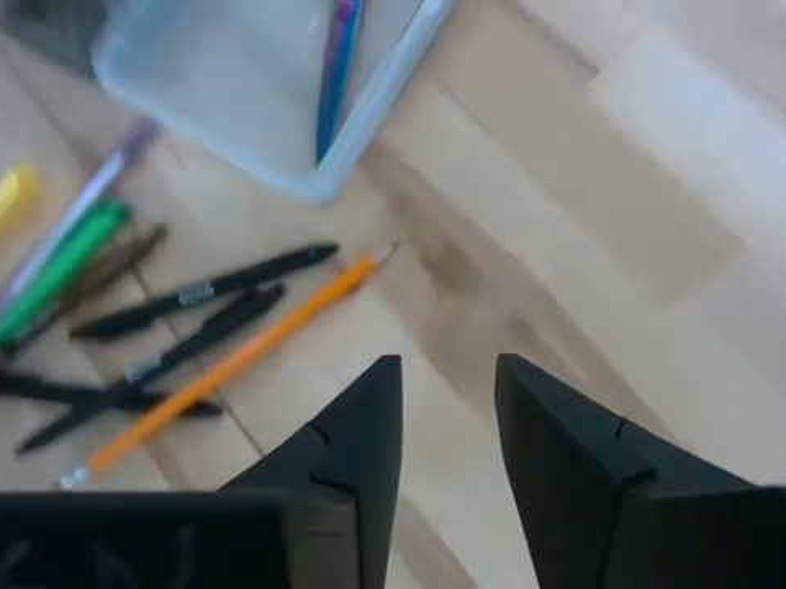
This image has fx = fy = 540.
Input: gripper has to go right for the dark pen at 203,292?
A) No
B) Yes
Output: A
Input: how much do we translate the arm in the plane perpendicular to the gripper's axis to target the yellow pen at 17,188
A) left 0.222 metres and up 0.008 metres
B) right 0.222 metres and up 0.008 metres
Output: A
Input: How far does the arm still need to advance before the fingertips are even with the green pen at 108,215?
A) 0.553 metres
B) 0.991 metres
C) 0.308 metres
D) 0.172 metres
Output: D
Input: quick check: the green pen at 108,215 left or right of the tool tip
A) right
B) left
Output: B
Input: The orange pencil: nearer than 0.22 metres to the end effector's fingertips?
A) Yes
B) No
Output: A
Input: How far in front of the tool tip does the yellow pen at 17,188 sit along the gripper's axis, ignoring sideways offset?
A) 0.091 metres
B) 0.190 metres
C) 0.397 metres
Output: B
Input: What distance along the pointing axis separates the jaws from the dark pen at 203,292?
A) 0.040 metres
B) 0.142 metres
C) 0.061 metres
D) 0.093 metres
Output: B
